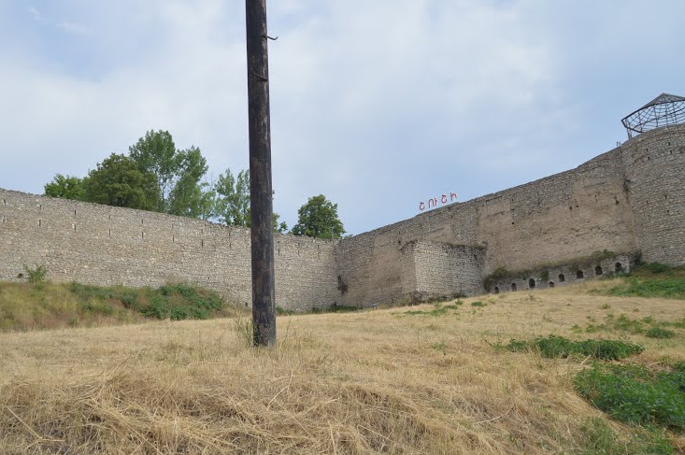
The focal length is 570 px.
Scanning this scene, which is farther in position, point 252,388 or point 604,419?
point 604,419

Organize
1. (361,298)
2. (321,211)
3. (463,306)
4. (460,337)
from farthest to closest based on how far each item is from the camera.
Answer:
(321,211), (361,298), (463,306), (460,337)

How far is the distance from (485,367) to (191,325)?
735 centimetres

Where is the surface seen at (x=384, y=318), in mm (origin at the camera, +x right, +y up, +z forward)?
(1142, -2524, 15933)

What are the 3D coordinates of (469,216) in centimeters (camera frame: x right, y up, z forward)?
(635, 53, 2976)

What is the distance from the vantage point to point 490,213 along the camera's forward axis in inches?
1142

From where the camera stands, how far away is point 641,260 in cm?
2337

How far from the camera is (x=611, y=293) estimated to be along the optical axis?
64.9ft

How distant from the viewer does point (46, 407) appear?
11.7 ft

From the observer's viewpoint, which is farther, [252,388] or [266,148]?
[266,148]

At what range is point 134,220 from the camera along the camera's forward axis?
24481 millimetres

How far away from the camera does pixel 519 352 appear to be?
27.6ft

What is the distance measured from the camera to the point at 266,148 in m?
6.98

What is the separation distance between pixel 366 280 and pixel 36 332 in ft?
69.5

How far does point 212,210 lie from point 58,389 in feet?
127

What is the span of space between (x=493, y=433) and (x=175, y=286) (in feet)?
72.7

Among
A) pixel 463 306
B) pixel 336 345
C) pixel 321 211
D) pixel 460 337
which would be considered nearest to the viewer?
pixel 336 345

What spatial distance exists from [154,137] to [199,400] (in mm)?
39351

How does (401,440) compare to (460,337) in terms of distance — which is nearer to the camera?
(401,440)

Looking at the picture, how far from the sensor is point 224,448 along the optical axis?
3.50 m

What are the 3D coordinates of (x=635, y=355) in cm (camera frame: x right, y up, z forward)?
(430, -191, 883)

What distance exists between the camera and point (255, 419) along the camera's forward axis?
13.0 ft

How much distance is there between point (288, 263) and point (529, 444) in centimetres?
2603
